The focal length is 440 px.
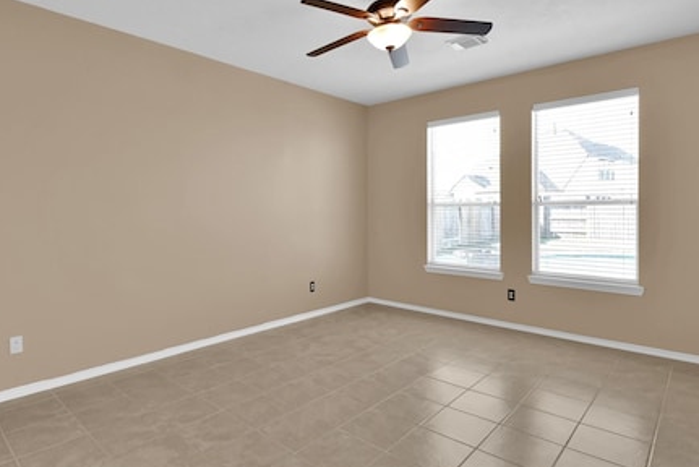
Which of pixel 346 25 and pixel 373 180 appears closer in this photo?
pixel 346 25

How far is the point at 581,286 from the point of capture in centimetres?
434

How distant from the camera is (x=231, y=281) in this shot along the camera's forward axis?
4308 mm

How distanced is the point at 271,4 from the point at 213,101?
1377 mm

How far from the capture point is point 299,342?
13.9 feet

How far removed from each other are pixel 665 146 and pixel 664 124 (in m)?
0.19

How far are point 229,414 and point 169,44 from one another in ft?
9.93

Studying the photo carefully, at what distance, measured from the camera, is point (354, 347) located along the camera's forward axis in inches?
162

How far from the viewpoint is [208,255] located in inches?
161

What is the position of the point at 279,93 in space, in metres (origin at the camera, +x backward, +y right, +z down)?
(-4.74, -0.79, -1.56)

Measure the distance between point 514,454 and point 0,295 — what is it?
332 cm

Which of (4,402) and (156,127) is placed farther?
(156,127)

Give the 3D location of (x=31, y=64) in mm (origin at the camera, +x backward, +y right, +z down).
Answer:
(-2880, -2239, -1192)

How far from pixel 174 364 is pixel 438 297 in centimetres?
311

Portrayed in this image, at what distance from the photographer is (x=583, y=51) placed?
402 cm

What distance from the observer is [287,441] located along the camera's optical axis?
2.46m

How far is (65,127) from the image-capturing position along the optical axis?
10.0 feet

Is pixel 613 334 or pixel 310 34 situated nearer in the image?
pixel 310 34

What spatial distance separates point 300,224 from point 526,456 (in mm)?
3325

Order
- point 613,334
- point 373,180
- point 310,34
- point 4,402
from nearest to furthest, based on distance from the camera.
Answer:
point 4,402 → point 310,34 → point 613,334 → point 373,180

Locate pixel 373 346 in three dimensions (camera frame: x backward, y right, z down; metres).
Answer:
(-4.16, 0.21, 1.04)

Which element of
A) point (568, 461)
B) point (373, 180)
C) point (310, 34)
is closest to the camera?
point (568, 461)

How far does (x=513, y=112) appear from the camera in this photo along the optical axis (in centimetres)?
468
